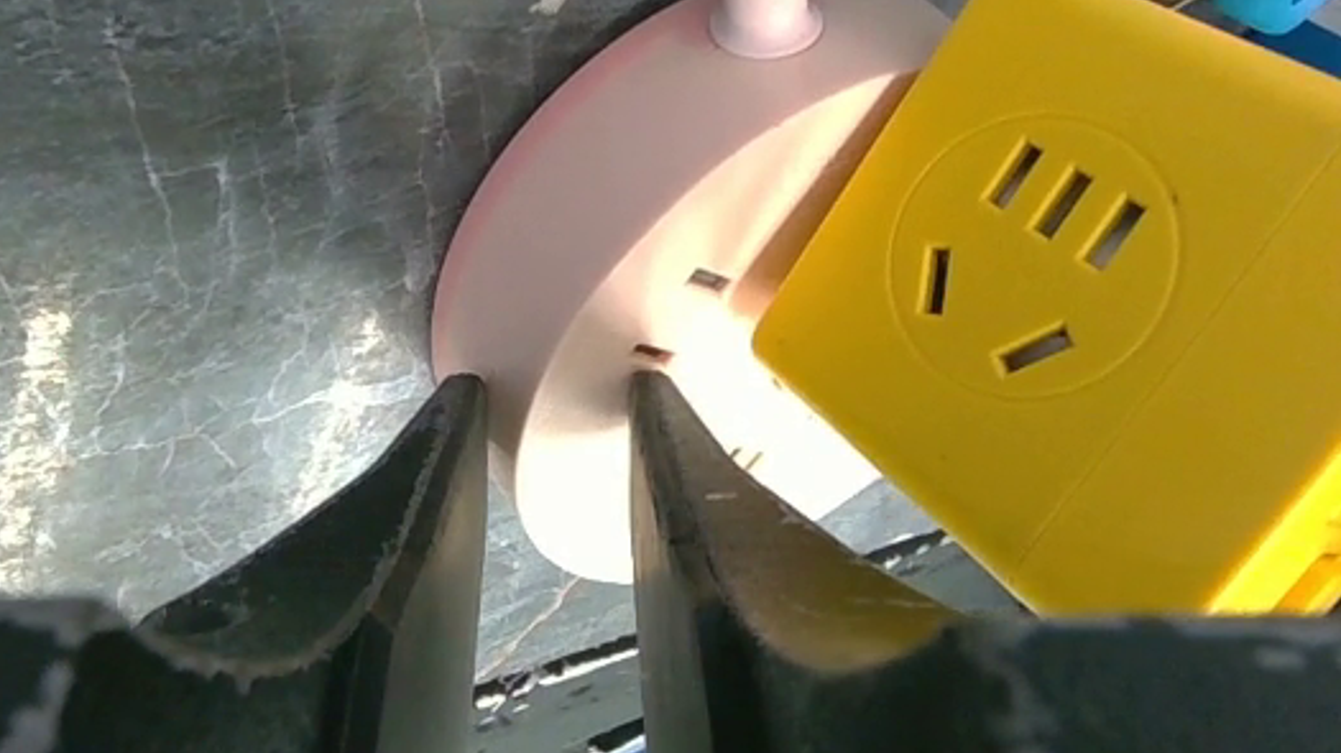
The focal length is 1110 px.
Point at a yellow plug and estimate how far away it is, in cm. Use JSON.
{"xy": [1183, 294], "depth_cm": 10.5}
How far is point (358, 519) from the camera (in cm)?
9.2
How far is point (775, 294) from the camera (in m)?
0.148
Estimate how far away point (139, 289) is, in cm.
13.0
